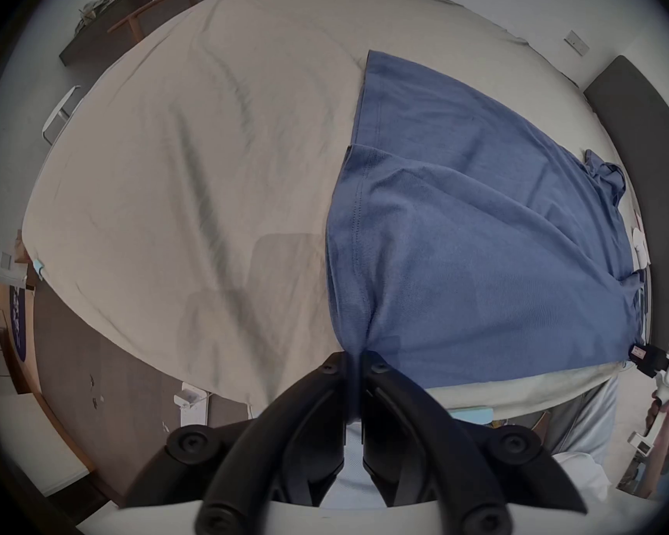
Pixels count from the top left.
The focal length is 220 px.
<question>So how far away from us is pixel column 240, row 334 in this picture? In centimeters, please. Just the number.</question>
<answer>13.6</answer>
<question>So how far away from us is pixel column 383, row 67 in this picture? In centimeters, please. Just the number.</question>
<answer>17.8</answer>
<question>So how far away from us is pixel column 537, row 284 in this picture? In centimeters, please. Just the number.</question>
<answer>13.7</answer>
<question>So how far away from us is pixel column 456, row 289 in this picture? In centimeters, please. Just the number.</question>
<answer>13.3</answer>
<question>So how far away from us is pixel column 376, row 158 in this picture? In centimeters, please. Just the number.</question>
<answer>15.4</answer>
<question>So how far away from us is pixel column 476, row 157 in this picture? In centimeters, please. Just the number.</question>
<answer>16.9</answer>
